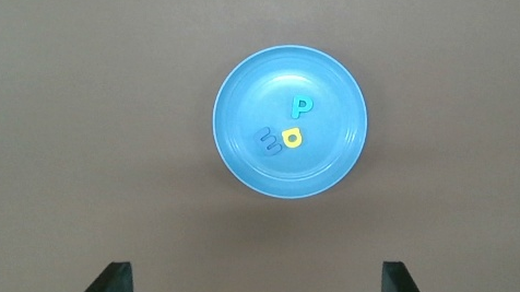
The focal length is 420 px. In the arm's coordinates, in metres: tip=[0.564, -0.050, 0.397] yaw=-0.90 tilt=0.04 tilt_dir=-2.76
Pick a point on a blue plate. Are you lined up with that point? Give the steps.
Blue plate: at (290, 109)
Spot straight below the gripper: (281, 121)
Error right in the picture ~ 0.012 m
Error up in the picture ~ 0.013 m
Picture right, in the arm's axes = (cos(yaw), sin(yaw)) = (cos(-0.90), sin(-0.90)) = (0.622, -0.783)
Picture up, in the arm's axes = (-sin(yaw), cos(yaw)) = (0.783, 0.622)
Move = error right * picture right + error up * picture up = 0.012 * (0.622, -0.783) + 0.013 * (0.783, 0.622) = (0.018, -0.001) m
Goal = tip + move = (0.564, -0.050) + (0.018, -0.001) = (0.582, -0.051) m
Distance to move = sqrt(0.018**2 + (-0.001)**2) = 0.018 m
Lined up (within 0.02 m)? 0.018 < 0.02, so yes
